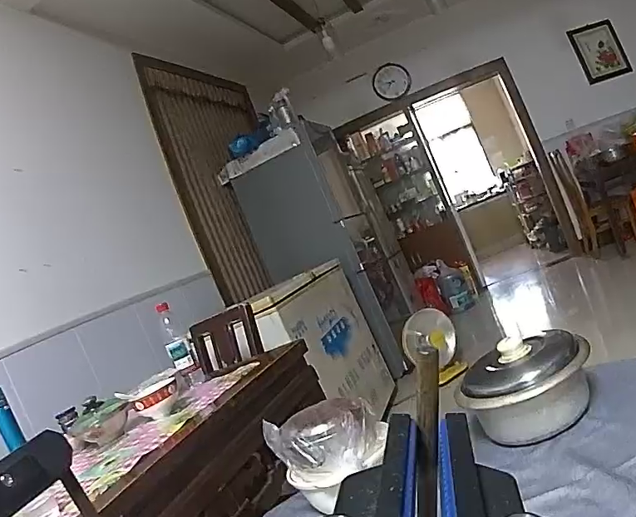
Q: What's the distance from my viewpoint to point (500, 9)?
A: 169.9 inches
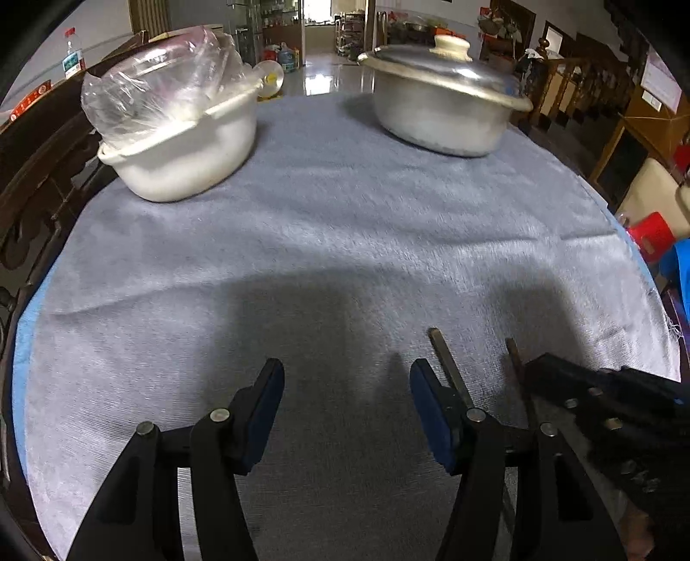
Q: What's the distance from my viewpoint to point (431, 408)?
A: 3.3 inches
